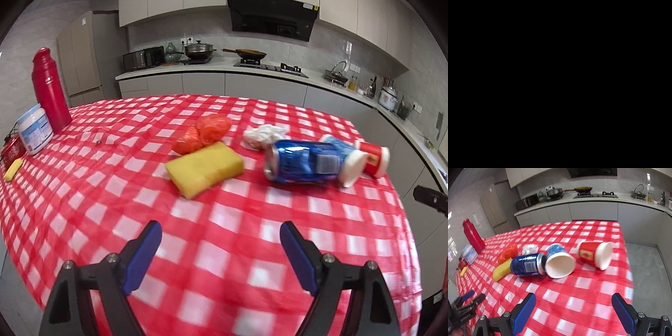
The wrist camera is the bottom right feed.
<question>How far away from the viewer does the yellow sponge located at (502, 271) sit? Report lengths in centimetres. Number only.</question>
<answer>29</answer>
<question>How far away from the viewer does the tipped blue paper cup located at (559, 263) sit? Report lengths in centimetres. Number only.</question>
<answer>23</answer>
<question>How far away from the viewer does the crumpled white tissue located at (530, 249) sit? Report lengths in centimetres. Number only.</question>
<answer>31</answer>
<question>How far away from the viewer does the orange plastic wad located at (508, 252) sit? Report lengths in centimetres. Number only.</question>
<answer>33</answer>
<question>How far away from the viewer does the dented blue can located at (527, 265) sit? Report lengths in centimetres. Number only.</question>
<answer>23</answer>
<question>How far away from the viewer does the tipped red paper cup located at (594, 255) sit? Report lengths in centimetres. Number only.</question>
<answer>22</answer>
